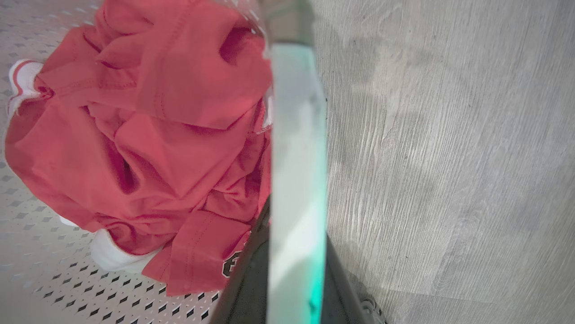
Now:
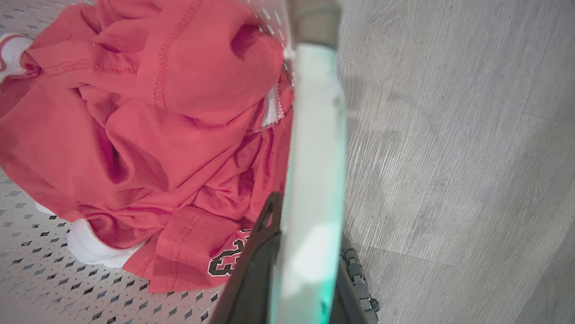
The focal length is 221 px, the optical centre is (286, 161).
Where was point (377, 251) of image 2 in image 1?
[399, 294]
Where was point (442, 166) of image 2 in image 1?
[475, 192]
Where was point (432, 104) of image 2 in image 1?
[455, 116]
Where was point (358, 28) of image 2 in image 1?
[346, 30]
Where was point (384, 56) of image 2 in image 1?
[385, 63]
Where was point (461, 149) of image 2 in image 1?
[498, 169]
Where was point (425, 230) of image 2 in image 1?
[456, 268]
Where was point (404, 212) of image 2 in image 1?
[429, 250]
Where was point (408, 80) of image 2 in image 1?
[420, 90]
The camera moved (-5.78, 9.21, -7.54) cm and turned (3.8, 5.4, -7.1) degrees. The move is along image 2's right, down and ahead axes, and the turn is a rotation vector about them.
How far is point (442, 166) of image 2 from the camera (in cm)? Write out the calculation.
Same point in image 1: (475, 192)
Lens distortion: too large to triangulate
Depth by eye ≈ 41.7 cm
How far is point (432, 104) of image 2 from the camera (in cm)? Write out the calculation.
Same point in image 1: (455, 116)
Lens distortion: small
With the camera's turn undone = (455, 116) rotated by (-3.8, -5.4, 7.1) degrees = (426, 152)
Parallax in y = 152 − 104 = 48 px
Pixels from centre = 152 − 161 = -9 px
Depth = (focal length × move down − pixels from centre × move ahead) / parallax = (221 × 9.21 − (-9) × (-7.54)) / 48 = (2035.41 − 67.86) / 48 = 1967.55 / 48 = 41.0 cm
